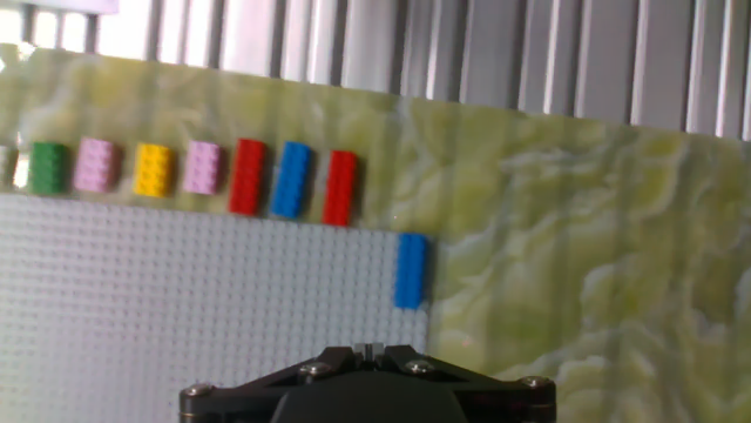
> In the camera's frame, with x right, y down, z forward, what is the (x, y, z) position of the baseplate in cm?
[-13.8, 5.9, 33.6]
